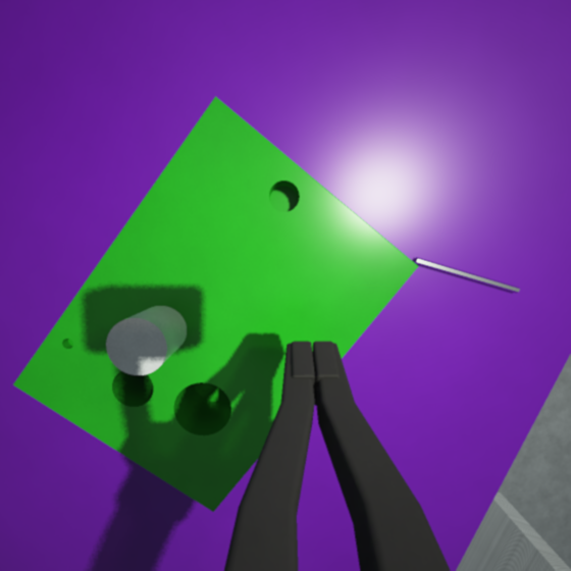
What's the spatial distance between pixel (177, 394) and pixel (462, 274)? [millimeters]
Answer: 211
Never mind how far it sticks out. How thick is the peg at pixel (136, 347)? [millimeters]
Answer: 28
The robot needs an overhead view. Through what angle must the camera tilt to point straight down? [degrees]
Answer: 8
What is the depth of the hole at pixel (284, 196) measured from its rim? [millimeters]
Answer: 13
